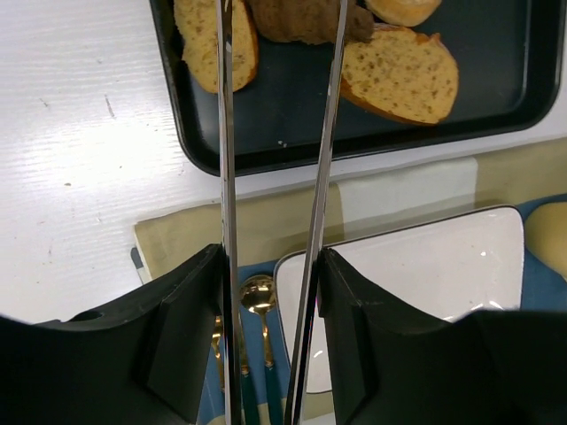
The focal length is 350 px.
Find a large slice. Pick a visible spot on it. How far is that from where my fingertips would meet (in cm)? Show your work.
Where the fingertips would meet: pixel (269, 254), depth ~ 14.9 cm
Large slice: pixel (400, 75), depth ~ 28.5 cm
Ahead = object depth - fingertip depth = 28.5 - 14.9 = 13.6 cm
Right of the fingertips ~ 10.3 cm
Down from the fingertips ~ -13.2 cm
Total distance = sqrt(ahead**2 + right**2 + down**2) = sqrt(13.6**2 + 10.3**2 + (-13.2)**2) = 21.6 cm
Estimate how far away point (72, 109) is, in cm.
26.6
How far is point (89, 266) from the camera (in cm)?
29.9
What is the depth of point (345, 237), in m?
0.325
